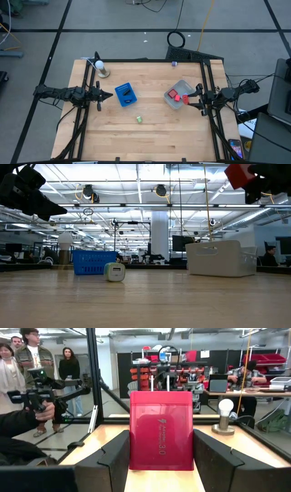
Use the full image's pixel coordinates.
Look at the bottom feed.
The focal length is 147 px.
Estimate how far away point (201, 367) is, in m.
2.150
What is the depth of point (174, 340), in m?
4.227
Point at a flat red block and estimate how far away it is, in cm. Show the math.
Location: (161, 430)
Edges: (161, 391), (161, 470)
Apparent size = 470 - 391 = 79 px
Real size: about 5.2 cm
Depth = focal length * real size / apparent size = 147 * 5.2 / 79 = 9.7 cm
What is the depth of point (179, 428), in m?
0.097
